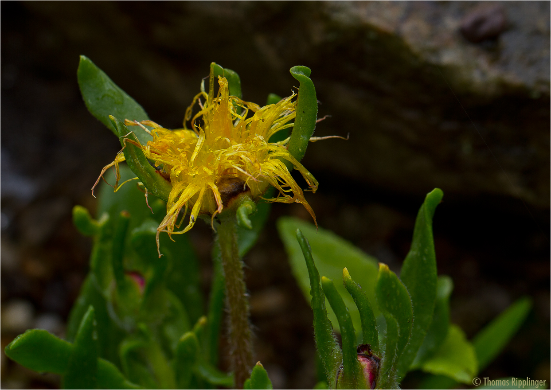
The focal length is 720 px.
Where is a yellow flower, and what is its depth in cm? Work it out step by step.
Location: (224, 155)
Edges: (104, 168), (286, 142)
Span in pixels = √((286 − 104)² + (168 − 142)²) = 184 px
Actual span ≈ 3.8 cm
Depth = focal length × actual span / span in pixels = 720 × 3.8 / 184 = 14.9 cm
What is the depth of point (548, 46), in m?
0.203
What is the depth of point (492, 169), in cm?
22.5
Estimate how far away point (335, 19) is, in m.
0.218
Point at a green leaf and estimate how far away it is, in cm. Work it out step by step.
Location: (420, 278)
Edges: (398, 380), (433, 190)
Span in pixels = √((433 − 398)² + (380 − 190)²) = 193 px
Actual span ≈ 4.5 cm
Depth = focal length × actual span / span in pixels = 720 × 4.5 / 193 = 16.8 cm
